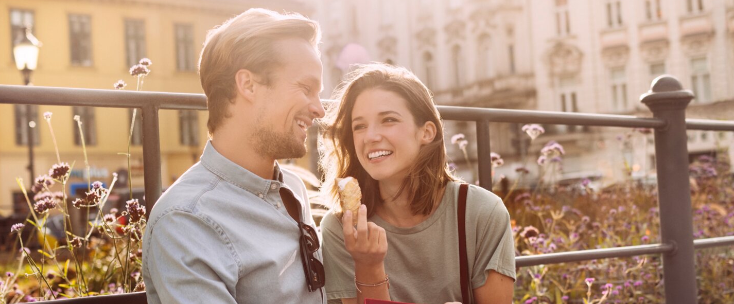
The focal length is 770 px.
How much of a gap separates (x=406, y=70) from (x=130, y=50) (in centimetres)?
3047

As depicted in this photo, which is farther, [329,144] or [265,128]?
[329,144]

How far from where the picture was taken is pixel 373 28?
4041 centimetres

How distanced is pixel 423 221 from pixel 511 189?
8.05ft

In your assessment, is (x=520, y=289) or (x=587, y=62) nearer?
(x=520, y=289)

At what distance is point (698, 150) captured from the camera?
2916cm

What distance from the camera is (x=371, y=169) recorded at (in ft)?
7.77

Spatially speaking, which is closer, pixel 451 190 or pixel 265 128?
pixel 265 128

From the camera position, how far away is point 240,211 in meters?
1.76

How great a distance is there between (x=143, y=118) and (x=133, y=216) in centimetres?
33

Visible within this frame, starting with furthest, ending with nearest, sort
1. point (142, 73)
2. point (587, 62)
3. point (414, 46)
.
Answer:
point (414, 46)
point (587, 62)
point (142, 73)

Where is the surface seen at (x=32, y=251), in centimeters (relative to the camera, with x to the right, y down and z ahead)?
(-587, 174, 1347)

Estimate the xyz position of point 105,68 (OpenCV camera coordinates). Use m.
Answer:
(-10.30, -3.31, 30.37)

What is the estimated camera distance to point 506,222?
7.54 ft

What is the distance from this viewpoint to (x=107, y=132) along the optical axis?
1157 inches

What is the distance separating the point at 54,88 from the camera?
189 centimetres

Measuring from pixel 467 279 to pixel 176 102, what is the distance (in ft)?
3.22

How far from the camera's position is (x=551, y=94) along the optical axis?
1314 inches

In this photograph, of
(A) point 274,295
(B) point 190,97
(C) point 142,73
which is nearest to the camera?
(A) point 274,295

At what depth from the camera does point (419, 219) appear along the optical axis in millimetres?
2371

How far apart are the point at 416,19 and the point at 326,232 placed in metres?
37.0

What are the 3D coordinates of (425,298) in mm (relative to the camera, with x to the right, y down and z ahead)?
(176, 441, 2326)

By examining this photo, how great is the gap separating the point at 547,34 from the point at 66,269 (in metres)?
32.5
